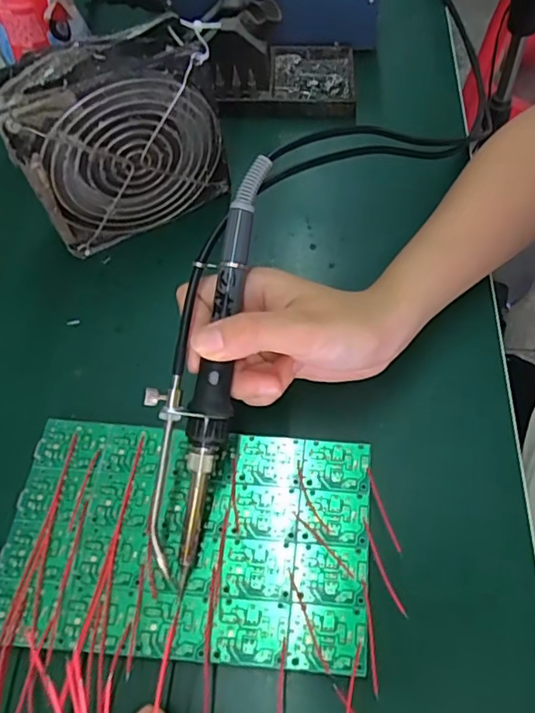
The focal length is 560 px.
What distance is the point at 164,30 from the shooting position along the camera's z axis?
32.2 cm

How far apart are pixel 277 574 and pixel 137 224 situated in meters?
0.239

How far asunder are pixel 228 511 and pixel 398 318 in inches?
5.18

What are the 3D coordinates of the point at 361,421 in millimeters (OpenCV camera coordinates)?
(55, 36, 327)

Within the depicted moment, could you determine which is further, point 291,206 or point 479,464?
point 291,206

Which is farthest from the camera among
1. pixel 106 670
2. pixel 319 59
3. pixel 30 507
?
pixel 319 59

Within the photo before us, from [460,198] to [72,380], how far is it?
256 millimetres

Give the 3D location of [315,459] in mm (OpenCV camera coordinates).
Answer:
(26, 54, 307)

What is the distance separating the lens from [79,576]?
0.959ft

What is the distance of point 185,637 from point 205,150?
0.276 metres

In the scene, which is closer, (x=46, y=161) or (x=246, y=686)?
(x=246, y=686)

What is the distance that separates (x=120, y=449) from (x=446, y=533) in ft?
0.585

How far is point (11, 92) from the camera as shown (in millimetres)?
300

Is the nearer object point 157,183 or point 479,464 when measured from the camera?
point 479,464

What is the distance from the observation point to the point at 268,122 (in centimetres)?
43.8

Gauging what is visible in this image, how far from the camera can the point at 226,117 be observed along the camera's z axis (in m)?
0.438

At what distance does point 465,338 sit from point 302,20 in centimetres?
31.9

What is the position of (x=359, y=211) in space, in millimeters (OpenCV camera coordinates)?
(65, -102, 384)

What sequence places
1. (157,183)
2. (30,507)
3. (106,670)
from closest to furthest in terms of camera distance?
(106,670), (30,507), (157,183)

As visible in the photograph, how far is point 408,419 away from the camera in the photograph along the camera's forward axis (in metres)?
0.326

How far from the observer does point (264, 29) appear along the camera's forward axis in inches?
15.74

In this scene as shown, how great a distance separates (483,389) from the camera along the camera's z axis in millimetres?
324

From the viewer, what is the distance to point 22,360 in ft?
1.185
